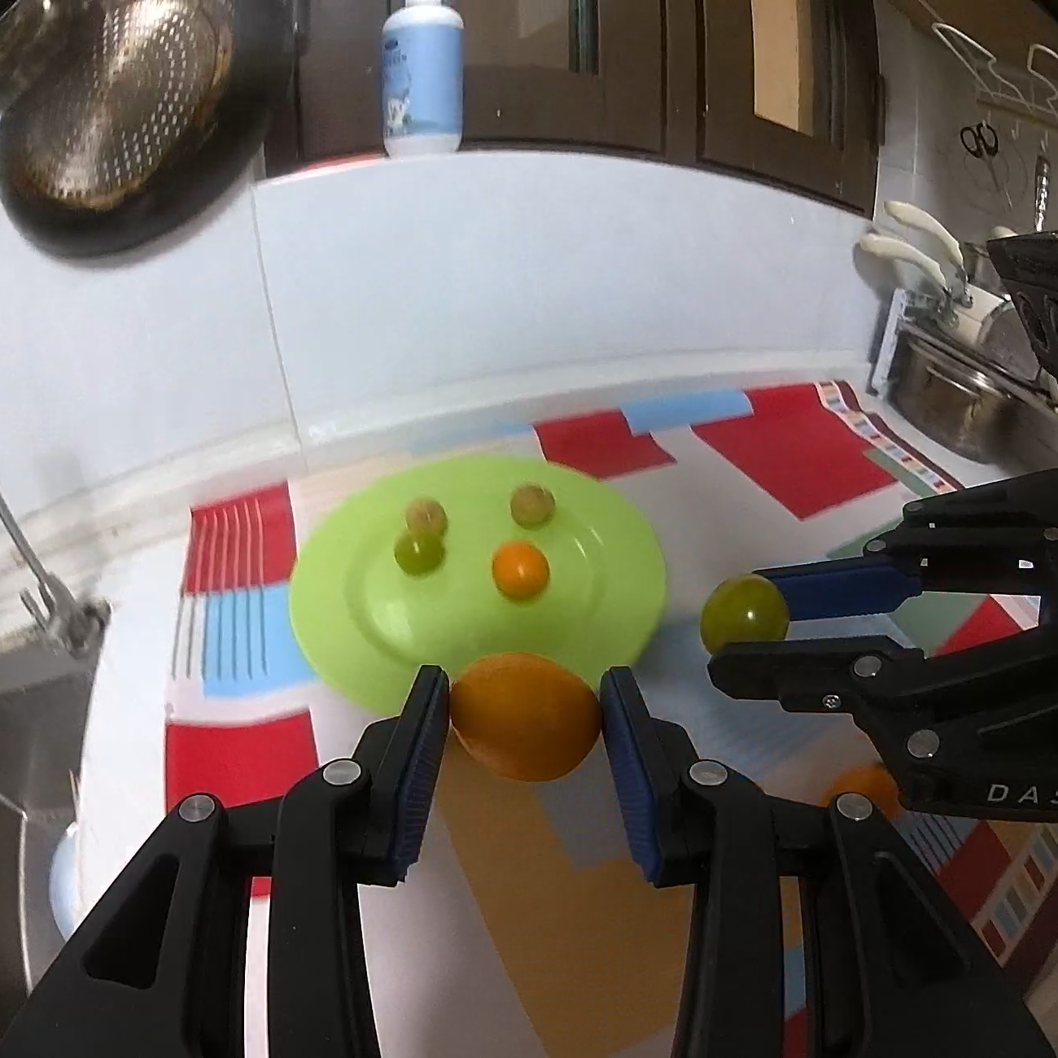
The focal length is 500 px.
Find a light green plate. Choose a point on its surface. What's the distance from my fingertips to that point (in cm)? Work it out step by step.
Where the fingertips would meet: pixel (523, 682), depth ≈ 13.1 cm
Light green plate: pixel (369, 622), depth ≈ 26.4 cm
Forward = object depth − fingertip depth = 26.4 − 13.1 = 13.3 cm
Right of the fingertips ≈ -8.5 cm
Down from the fingertips ≈ 0.4 cm
Straight-line distance = √(forward² + right² + down²) = √(13.3² + (-8.5)² + 0.4²) = 15.8 cm
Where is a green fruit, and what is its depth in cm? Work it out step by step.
Location: (418, 553)
Opposite edges: (394, 553), (444, 553)
Size in pixels = 444 − 394 = 50 px
True size ≈ 3.0 cm
Depth = focal length × true size ÷ size in pixels = 500 × 3.0 ÷ 50 = 30.0 cm
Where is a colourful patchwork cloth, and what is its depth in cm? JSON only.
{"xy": [527, 938], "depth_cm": 15.0}
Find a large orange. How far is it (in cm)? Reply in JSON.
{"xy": [527, 718], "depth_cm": 10.9}
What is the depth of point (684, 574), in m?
0.300
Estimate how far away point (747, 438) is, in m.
0.429
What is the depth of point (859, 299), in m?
0.475
